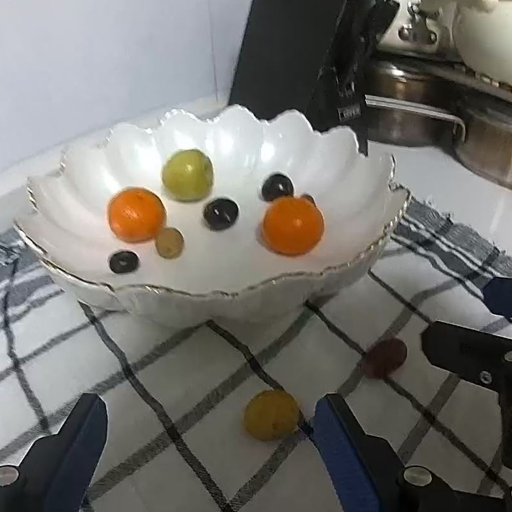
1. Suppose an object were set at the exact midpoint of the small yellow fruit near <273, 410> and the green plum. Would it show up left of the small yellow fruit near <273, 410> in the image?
Yes.
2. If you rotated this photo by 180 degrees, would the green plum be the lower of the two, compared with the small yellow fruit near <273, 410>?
Yes.
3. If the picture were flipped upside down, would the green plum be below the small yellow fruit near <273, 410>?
Yes.
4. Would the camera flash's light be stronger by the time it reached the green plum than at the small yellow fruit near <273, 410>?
No.
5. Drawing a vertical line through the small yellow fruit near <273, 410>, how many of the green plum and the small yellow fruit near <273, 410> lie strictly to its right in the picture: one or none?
None.
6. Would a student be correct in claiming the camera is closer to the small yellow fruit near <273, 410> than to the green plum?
Yes.
